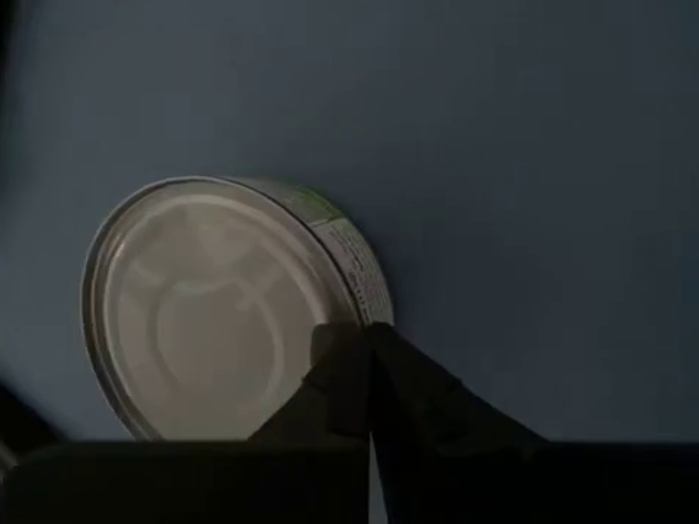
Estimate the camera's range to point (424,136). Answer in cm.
12.1 centimetres.
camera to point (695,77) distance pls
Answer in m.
0.099 metres.
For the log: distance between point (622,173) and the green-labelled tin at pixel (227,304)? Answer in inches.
3.9 inches.
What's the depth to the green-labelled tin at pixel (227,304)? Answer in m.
0.120 metres.
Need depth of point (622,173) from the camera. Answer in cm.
10.7 centimetres.
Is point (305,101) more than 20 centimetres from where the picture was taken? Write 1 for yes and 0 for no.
0
